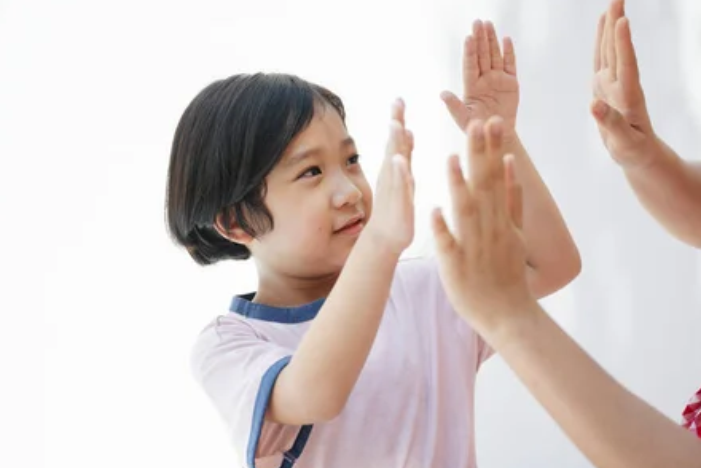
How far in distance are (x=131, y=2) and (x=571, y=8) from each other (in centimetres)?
86

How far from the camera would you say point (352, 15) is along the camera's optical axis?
7.13 ft

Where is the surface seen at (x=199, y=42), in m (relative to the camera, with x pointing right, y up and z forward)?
(-0.27, 0.35, 2.11)

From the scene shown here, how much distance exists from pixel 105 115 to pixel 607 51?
1.08m

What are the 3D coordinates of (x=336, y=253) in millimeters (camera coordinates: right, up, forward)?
(-15, -22, 1257)

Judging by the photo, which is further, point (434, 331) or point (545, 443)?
point (545, 443)

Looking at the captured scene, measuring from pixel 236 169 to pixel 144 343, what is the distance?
936mm

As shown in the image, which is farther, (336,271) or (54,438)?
(54,438)

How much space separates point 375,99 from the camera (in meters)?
2.17

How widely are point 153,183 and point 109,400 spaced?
1.32 ft

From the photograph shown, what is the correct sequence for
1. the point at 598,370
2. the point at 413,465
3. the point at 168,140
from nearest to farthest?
the point at 598,370 < the point at 413,465 < the point at 168,140

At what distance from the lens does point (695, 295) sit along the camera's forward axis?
2387 mm

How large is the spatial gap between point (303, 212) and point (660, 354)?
54.8 inches

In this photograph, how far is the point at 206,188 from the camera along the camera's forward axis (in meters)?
1.29

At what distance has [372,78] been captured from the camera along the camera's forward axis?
2168 millimetres

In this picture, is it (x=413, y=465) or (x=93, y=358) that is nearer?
(x=413, y=465)

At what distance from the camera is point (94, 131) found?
2.06 meters

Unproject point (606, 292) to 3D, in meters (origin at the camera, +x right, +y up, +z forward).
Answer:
(0.53, -0.12, 2.38)

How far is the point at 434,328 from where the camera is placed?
1.25 meters

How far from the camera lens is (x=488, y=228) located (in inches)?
33.8

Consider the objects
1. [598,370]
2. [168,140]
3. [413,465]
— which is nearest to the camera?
[598,370]

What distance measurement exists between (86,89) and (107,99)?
0.04 m

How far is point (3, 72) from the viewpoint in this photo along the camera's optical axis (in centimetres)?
204
